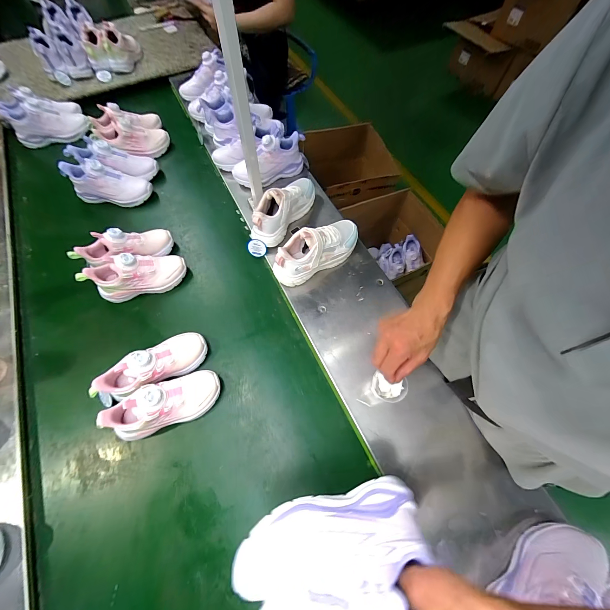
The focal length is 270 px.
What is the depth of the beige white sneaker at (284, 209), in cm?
67.3
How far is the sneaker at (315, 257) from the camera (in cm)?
61.5
